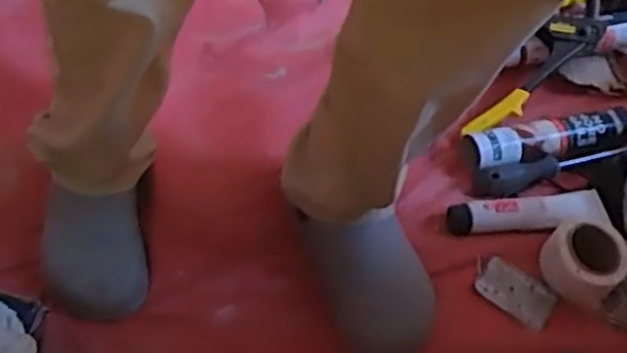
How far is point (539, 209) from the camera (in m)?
0.785
